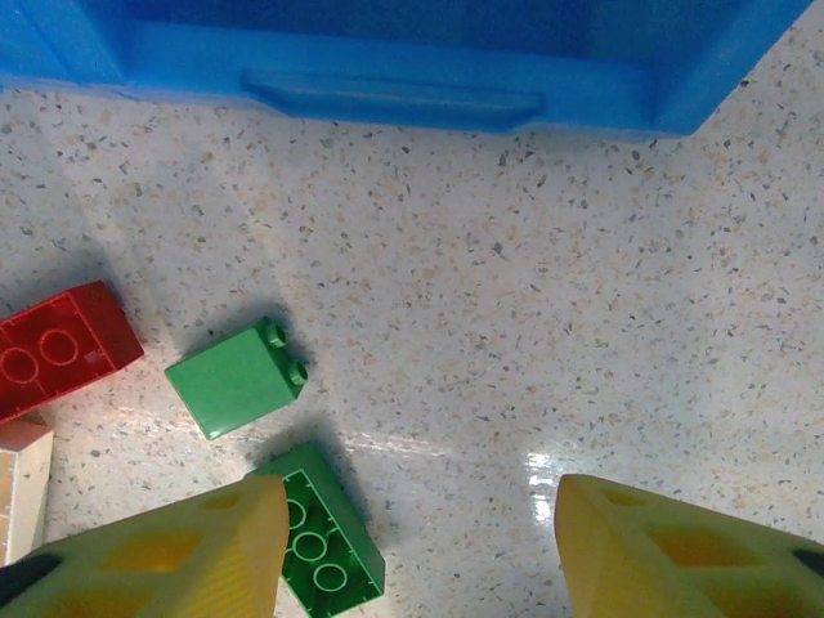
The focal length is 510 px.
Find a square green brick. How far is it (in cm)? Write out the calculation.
Pixel: (238, 376)
Opposite edges: (186, 406), (290, 353)
Apparent span = sqrt((290 - 186)**2 + (406 - 353)**2) = 117 px
True span ~ 4.1 cm
Depth = focal length * true span / apparent span = 510 * 4.1 / 117 = 17.9 cm
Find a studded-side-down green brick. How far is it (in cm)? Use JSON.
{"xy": [323, 547], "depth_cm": 19.2}
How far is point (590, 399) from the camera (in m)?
0.202
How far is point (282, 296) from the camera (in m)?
0.190
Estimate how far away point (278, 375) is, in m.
0.180
